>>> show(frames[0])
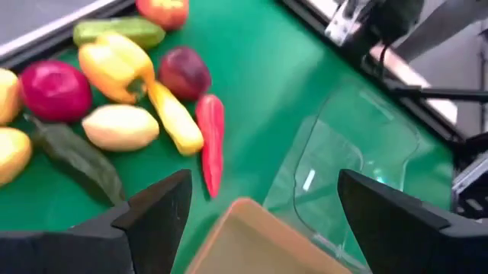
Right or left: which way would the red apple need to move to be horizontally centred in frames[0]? right
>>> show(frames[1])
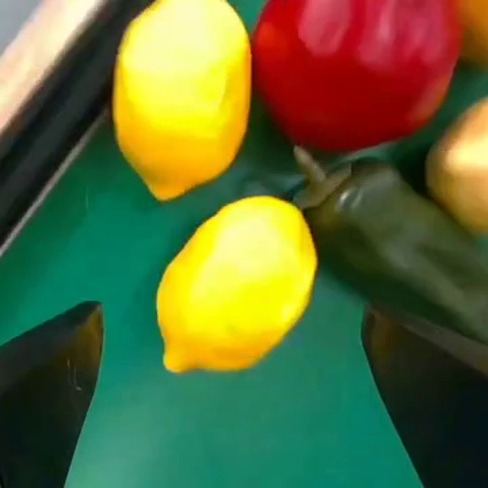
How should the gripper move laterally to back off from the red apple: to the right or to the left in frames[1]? left
